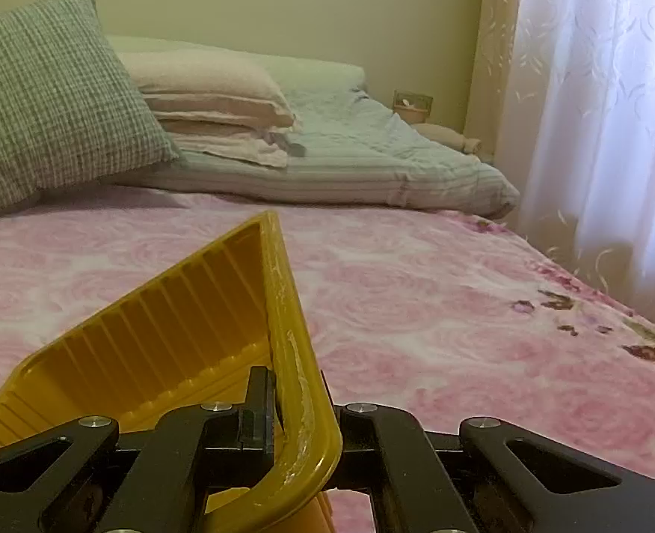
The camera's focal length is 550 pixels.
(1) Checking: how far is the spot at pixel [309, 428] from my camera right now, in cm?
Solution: 9.5 cm.
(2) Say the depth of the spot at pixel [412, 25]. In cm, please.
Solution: 216.6 cm.
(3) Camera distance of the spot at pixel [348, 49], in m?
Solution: 2.142 m.
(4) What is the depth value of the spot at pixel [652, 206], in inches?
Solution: 51.0 in.
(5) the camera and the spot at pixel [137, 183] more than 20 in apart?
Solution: Yes.
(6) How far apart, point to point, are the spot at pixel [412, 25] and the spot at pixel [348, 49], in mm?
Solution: 304 mm.
